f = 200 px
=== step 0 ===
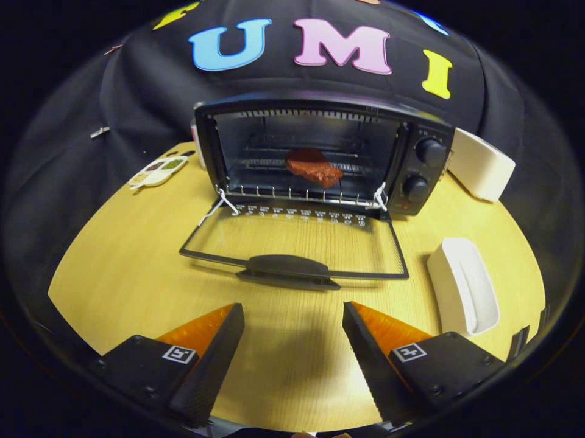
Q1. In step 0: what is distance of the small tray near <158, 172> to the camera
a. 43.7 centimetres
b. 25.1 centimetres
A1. a

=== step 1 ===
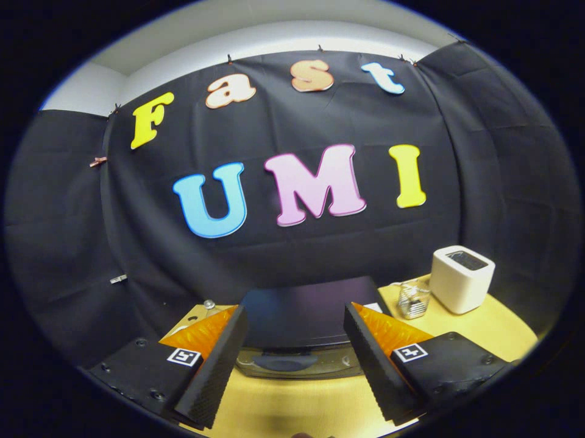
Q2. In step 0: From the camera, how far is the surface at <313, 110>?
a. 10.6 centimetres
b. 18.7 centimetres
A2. b

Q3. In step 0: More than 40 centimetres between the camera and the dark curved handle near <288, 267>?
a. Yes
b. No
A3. b

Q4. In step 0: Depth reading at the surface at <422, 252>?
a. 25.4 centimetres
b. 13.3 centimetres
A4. a

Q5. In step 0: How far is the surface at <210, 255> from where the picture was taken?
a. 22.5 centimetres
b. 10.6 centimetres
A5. a

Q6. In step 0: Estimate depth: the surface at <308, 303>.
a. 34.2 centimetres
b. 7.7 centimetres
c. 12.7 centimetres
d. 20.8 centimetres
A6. d

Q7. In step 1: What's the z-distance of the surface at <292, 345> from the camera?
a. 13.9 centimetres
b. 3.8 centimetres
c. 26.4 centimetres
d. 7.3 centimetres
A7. c

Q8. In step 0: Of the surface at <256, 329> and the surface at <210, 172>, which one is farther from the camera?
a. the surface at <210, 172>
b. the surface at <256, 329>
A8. a

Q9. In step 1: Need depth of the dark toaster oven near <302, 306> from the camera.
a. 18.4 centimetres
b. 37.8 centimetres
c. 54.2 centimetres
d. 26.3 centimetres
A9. b

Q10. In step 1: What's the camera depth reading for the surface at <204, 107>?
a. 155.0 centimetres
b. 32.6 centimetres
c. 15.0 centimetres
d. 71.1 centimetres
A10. d

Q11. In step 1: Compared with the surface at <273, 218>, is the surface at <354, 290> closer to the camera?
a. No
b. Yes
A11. b

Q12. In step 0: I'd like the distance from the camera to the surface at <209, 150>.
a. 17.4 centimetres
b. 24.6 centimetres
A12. b

